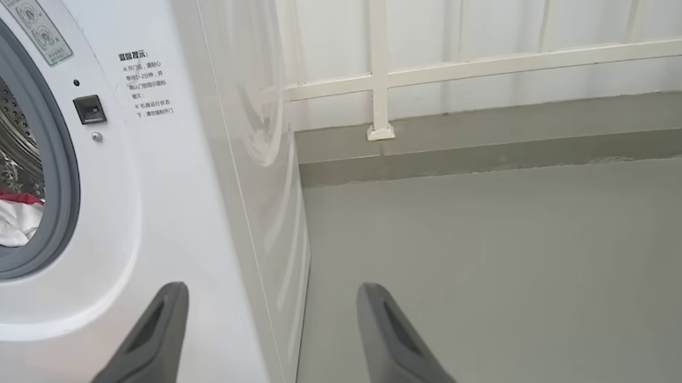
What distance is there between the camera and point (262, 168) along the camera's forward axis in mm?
485

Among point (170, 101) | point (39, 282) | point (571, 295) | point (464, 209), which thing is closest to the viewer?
point (170, 101)

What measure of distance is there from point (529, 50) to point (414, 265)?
703 mm

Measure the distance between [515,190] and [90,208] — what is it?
0.937m

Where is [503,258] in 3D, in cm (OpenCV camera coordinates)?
(29.4, 12.7, 83.9)

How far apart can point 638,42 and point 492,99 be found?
0.338 m

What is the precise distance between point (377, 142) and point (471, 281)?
0.553m

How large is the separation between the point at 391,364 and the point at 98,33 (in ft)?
0.960

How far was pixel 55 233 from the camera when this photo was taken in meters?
0.367

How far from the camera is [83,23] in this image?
27.3 centimetres

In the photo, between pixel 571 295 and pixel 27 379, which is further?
pixel 571 295

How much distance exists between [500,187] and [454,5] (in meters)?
0.464

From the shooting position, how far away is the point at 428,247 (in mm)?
893

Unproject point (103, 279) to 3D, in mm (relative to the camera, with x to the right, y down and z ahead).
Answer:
(-238, 86, 389)

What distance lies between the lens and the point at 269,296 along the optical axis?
466 millimetres

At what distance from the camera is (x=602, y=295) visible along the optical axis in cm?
72.7

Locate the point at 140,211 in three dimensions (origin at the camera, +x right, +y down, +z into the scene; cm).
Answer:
(-16.7, 1.5, 33.7)

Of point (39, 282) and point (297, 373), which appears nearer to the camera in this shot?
point (39, 282)

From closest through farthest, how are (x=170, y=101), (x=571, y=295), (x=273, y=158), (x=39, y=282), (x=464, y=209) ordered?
(x=170, y=101) < (x=39, y=282) < (x=273, y=158) < (x=571, y=295) < (x=464, y=209)

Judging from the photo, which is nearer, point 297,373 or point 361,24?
point 297,373

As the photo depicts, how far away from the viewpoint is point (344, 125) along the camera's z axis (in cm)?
133.9

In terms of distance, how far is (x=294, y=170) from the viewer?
720 mm

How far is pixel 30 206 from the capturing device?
1.547 feet
